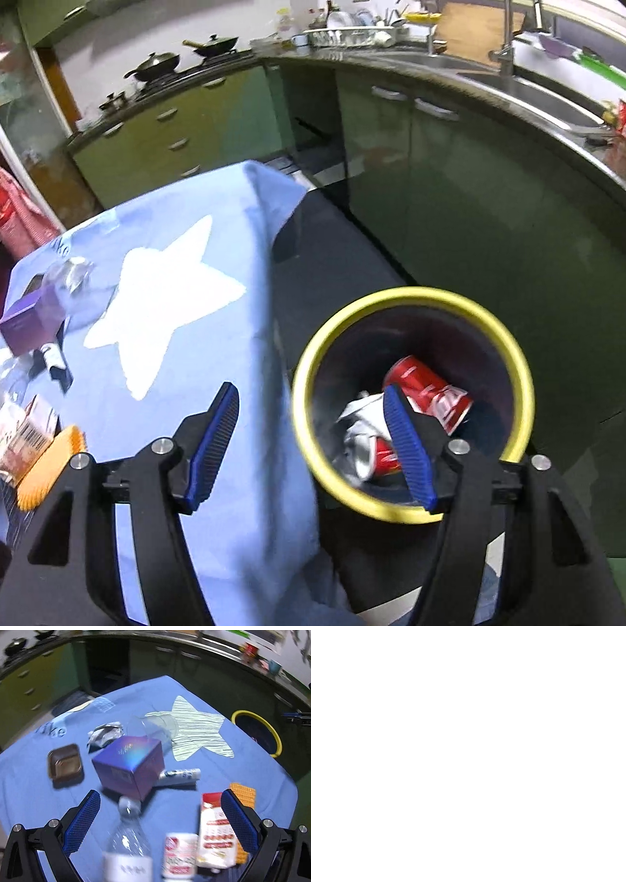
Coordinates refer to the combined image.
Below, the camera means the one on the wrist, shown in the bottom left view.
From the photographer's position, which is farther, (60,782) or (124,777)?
(60,782)

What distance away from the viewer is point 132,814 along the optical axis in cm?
20.1

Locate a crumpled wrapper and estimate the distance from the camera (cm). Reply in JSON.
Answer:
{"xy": [104, 734], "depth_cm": 28.7}

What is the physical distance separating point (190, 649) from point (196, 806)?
0.882 m

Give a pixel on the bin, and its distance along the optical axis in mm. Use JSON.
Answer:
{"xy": [256, 729], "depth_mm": 532}

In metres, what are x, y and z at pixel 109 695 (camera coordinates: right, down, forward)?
(-0.127, -0.165, 0.369)

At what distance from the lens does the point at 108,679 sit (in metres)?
1.279

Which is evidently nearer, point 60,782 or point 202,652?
point 60,782

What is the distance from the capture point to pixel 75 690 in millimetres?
1583

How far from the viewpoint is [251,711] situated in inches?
30.34

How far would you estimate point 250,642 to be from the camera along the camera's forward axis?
2.626 feet

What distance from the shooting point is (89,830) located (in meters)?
0.199

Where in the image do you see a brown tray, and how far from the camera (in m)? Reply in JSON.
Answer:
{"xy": [64, 762], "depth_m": 0.265}

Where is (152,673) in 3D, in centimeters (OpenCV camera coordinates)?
(-2.4, -61.4, 99.3)

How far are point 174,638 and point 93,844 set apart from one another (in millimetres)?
1098

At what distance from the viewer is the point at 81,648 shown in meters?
1.107

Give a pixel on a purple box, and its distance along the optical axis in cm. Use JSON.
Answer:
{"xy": [131, 765], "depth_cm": 17.6}

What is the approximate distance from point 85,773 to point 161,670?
94.7 centimetres

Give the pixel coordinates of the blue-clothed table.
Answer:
(27, 785)

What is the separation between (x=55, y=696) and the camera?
135.7 cm

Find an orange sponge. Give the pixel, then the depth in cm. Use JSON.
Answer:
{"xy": [244, 799], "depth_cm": 22.1}

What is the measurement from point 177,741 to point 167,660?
808 millimetres

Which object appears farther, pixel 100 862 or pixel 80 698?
pixel 80 698
